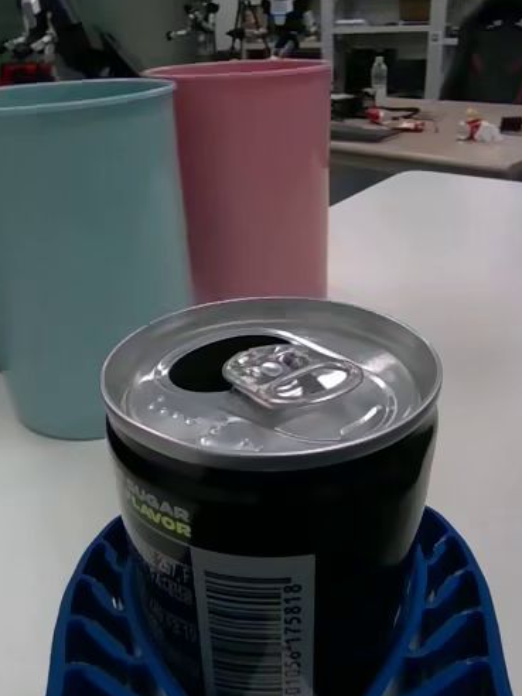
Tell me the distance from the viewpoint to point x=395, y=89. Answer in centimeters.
692
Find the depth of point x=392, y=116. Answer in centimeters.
210
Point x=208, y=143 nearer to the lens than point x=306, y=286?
yep
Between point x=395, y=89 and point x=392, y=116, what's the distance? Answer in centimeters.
553
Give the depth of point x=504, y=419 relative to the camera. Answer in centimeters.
39
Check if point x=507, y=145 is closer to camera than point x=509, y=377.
nope
